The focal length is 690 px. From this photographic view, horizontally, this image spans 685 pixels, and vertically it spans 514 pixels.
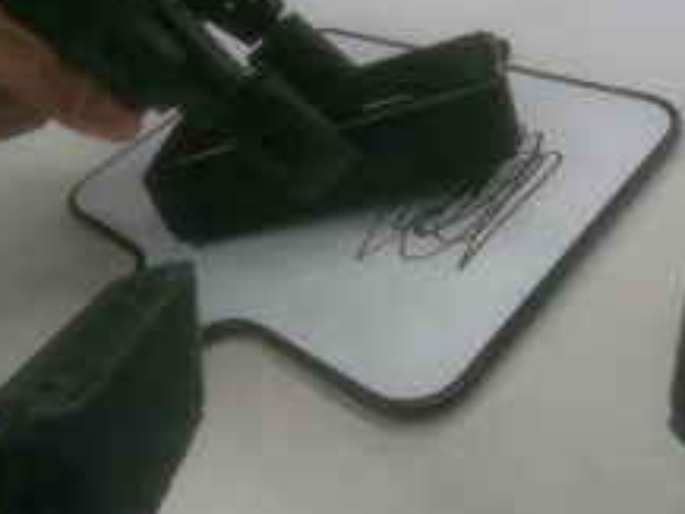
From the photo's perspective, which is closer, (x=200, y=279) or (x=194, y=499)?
(x=194, y=499)

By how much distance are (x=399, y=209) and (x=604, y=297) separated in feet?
0.25

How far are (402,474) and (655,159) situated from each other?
13.9 centimetres

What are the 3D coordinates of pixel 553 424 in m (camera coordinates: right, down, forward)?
(0.055, 0.043, 0.175)

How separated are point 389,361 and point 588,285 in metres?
0.07

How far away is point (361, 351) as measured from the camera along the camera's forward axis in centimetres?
20.1

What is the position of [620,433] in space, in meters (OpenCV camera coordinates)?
(0.070, 0.044, 0.169)

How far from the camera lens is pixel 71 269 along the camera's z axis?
0.875 ft

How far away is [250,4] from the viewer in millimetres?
242

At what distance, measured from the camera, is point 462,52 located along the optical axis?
0.737 feet

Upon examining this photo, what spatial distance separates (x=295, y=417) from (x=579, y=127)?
0.15 m

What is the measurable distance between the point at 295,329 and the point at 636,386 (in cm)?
9.9

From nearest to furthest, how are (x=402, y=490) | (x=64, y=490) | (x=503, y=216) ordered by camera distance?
(x=64, y=490) → (x=402, y=490) → (x=503, y=216)

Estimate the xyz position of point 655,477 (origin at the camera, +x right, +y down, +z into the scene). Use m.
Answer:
(0.074, 0.052, 0.159)

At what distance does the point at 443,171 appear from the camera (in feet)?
0.72

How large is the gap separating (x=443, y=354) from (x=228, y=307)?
7.5 cm

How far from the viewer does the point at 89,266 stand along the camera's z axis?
266 millimetres

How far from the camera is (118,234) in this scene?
268 millimetres

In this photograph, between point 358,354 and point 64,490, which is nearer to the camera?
point 64,490

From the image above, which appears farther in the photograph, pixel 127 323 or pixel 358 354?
pixel 358 354

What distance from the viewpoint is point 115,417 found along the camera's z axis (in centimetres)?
7.2

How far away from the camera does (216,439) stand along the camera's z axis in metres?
0.20

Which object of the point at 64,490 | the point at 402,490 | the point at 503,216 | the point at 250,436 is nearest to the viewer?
the point at 64,490
